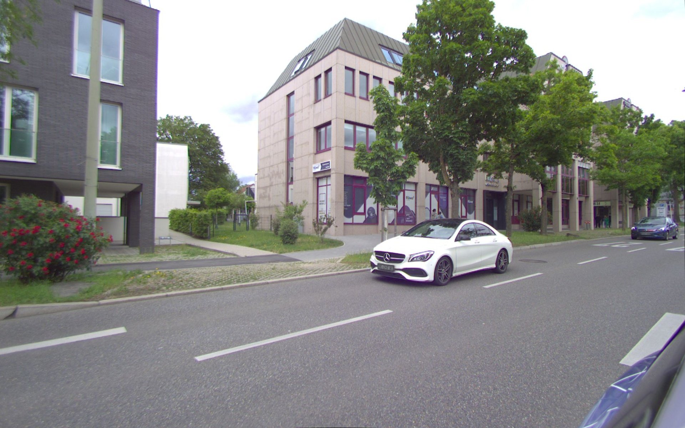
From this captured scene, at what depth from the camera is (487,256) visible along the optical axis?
8813 millimetres

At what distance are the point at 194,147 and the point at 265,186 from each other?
2760cm

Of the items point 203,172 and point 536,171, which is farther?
point 203,172

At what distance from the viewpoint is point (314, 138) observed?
2363 cm

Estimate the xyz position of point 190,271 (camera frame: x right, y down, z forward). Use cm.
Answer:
(-384, 155, 925)

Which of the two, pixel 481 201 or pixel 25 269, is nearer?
pixel 25 269

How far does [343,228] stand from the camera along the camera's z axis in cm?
2144

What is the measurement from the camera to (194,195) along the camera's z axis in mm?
46060

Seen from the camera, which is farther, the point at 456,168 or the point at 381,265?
the point at 456,168

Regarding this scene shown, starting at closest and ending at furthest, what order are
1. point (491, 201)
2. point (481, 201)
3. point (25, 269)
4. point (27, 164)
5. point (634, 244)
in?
point (25, 269) → point (27, 164) → point (634, 244) → point (481, 201) → point (491, 201)

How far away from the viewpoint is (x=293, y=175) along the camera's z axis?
2562 centimetres

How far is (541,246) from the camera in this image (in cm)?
1657

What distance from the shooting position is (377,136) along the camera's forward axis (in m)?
13.1

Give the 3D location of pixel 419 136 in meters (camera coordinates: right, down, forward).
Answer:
(3.99, -3.47, 17.30)

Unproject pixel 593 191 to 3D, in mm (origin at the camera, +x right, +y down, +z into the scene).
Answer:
(26088, -1810, 36195)

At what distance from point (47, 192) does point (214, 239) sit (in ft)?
29.9

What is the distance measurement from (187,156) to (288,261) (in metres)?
38.3

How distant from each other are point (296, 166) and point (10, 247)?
19837 millimetres

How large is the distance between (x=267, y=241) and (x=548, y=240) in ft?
45.8

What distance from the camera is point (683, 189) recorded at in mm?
55839

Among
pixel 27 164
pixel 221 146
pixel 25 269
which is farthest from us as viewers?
pixel 221 146

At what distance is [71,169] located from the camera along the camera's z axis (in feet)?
45.5

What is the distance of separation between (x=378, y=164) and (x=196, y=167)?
46.7m
